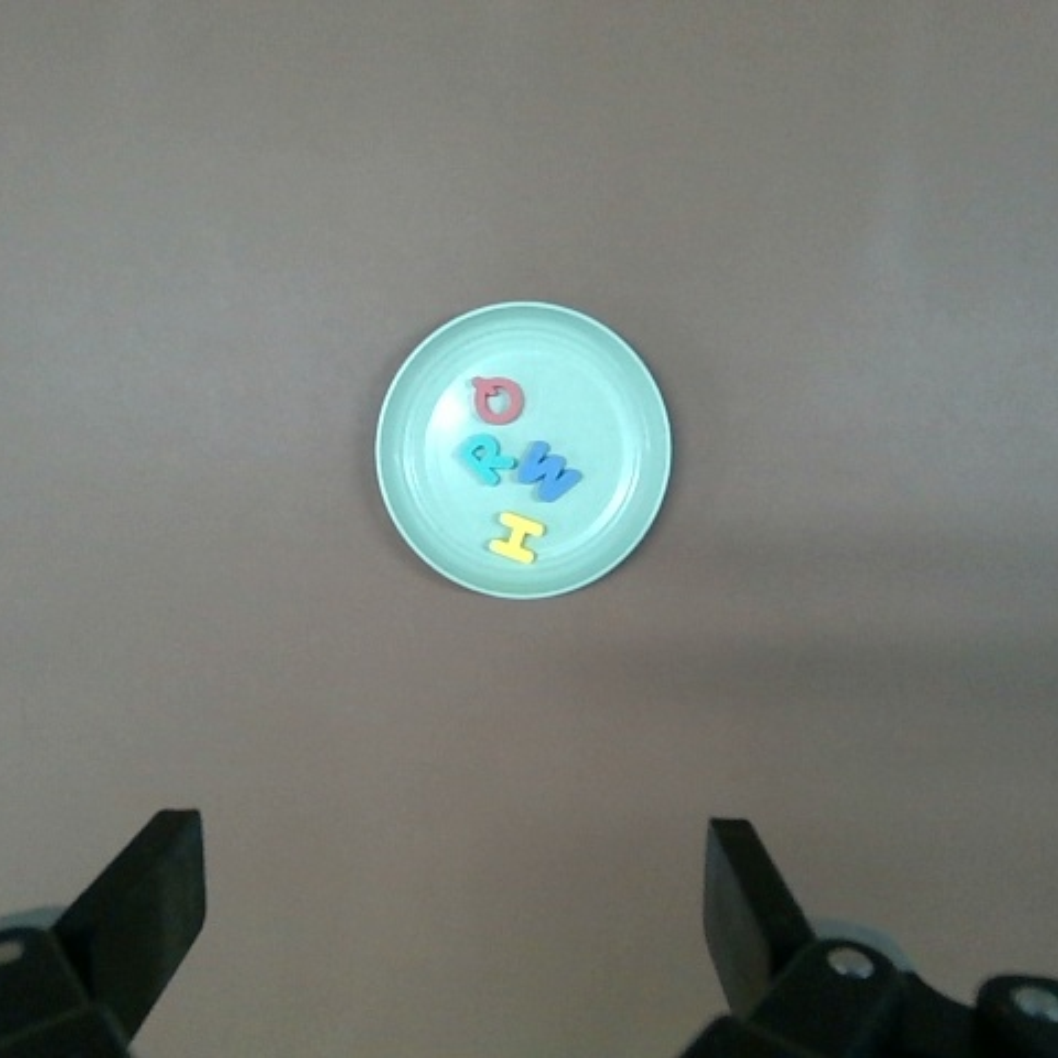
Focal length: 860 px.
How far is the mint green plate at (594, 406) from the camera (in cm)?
58.1
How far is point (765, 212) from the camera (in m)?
0.586
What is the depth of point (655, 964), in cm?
64.5
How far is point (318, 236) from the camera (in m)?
0.586
